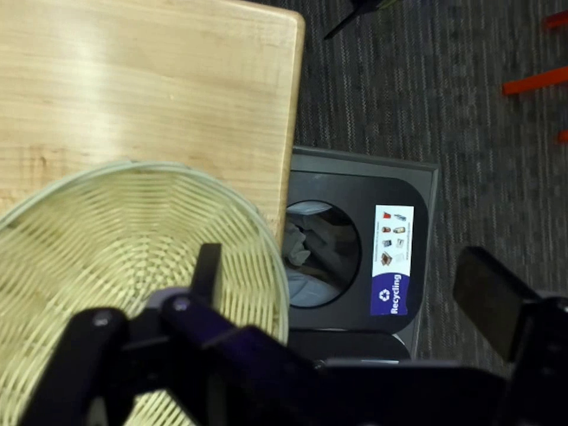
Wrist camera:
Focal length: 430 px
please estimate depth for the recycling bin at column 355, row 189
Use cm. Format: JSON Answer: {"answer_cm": 81.0}
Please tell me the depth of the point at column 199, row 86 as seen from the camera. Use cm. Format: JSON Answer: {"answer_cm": 25.9}
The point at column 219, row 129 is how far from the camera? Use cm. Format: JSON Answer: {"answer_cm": 26.4}
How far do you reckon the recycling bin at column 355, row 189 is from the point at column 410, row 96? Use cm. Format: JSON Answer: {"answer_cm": 76.6}
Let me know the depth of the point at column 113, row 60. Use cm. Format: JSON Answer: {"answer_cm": 24.5}
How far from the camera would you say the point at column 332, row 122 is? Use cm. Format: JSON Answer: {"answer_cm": 137.2}
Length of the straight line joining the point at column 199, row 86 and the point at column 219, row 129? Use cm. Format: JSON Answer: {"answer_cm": 2.8}
